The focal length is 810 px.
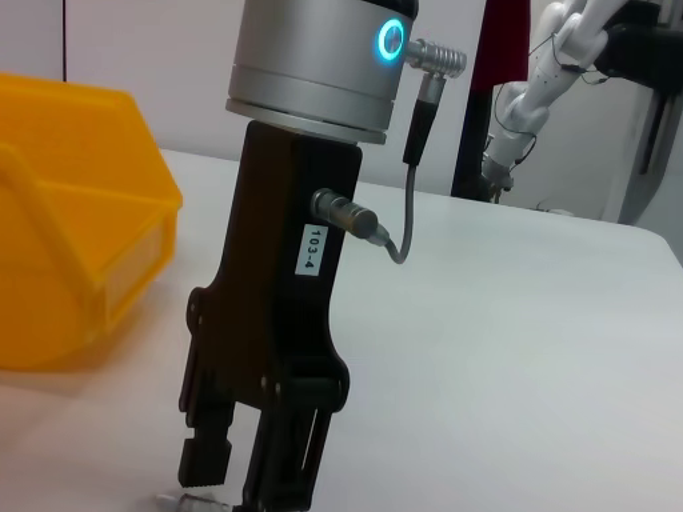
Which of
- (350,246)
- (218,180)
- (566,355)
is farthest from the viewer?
(218,180)

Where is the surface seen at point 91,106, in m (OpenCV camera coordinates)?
(-0.145, -0.087, 0.476)

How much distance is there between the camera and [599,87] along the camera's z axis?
235.6 cm

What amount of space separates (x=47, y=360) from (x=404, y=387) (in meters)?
0.185

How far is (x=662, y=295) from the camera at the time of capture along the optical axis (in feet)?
2.011

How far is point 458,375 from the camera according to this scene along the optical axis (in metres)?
0.462

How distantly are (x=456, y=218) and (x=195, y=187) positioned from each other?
0.760ft

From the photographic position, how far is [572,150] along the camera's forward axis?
242.8cm

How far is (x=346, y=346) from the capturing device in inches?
18.81

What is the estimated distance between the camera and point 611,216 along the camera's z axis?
2102 mm

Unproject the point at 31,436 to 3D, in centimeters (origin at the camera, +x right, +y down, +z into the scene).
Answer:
(-13.8, 8.1, 36.5)

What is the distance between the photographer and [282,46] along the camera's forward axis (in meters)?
0.253

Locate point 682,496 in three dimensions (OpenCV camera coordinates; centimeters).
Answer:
(15.9, 11.3, 38.3)

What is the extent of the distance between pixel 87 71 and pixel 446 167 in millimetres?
370

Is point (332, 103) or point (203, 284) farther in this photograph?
point (203, 284)

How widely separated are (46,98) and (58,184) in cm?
5.2

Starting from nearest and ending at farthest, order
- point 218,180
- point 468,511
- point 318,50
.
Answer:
1. point 318,50
2. point 468,511
3. point 218,180

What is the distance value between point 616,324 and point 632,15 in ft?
4.945

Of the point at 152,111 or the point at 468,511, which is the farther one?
the point at 152,111

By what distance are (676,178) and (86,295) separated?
5.948ft

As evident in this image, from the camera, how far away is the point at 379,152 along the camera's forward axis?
0.810 m

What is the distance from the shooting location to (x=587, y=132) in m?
2.403

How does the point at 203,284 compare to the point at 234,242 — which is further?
the point at 203,284
